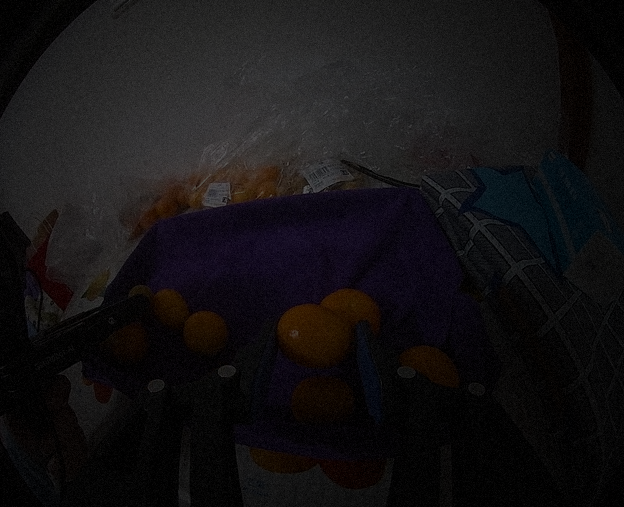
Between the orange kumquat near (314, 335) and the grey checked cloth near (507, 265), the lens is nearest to the orange kumquat.
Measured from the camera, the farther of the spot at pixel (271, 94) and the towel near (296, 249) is the spot at pixel (271, 94).
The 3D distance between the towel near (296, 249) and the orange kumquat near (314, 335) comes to 134 mm.
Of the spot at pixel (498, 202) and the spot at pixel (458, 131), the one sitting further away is the spot at pixel (458, 131).
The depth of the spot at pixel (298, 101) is 290 mm.
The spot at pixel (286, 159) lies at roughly 312 mm from the camera.
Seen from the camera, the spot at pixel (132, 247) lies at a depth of 315 mm.
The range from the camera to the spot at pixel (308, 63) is 262 mm.
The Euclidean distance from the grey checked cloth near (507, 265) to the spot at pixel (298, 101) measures 330 mm.
